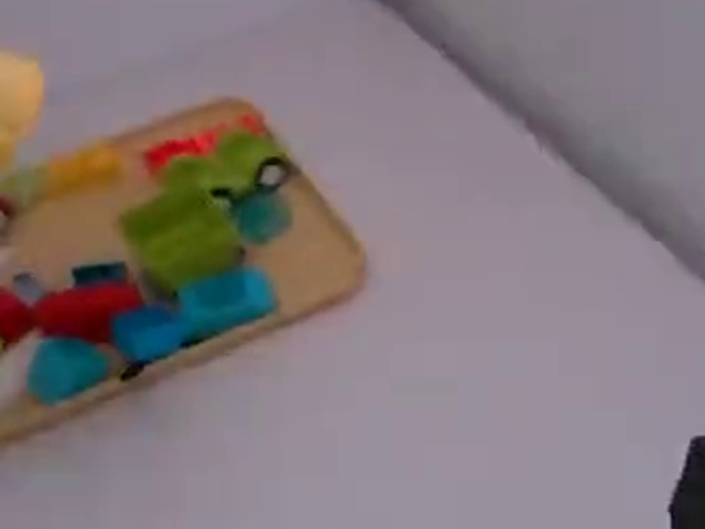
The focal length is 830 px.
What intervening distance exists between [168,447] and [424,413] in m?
0.14

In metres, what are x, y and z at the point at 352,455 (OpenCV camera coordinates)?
(-0.001, 0.100, 0.451)

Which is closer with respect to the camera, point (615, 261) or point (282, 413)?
point (282, 413)

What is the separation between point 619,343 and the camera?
0.49 metres

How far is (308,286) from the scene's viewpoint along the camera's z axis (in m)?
0.54

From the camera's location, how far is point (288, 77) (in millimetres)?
744

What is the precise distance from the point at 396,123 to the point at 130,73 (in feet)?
0.96

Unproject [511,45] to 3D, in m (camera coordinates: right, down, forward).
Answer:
(0.125, -0.174, 0.656)

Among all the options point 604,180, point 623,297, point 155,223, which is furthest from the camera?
point 604,180

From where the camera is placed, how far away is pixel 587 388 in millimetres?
467

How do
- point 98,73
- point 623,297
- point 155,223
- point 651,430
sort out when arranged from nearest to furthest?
point 651,430 → point 623,297 → point 155,223 → point 98,73

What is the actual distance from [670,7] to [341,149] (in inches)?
10.42

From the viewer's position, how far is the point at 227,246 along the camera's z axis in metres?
0.53

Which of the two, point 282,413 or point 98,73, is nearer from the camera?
point 282,413

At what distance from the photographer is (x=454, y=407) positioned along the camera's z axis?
46.7 cm

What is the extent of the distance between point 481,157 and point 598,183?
0.280ft

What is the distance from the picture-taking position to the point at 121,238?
0.60 metres

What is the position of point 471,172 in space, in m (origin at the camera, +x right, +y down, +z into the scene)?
(0.086, -0.068, 0.612)

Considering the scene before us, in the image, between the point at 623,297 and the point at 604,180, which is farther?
the point at 604,180

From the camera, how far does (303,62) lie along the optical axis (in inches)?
29.93

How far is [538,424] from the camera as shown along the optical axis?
45.3 cm

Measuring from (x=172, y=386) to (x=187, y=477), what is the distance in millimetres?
65

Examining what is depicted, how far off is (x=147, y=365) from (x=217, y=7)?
0.43 meters
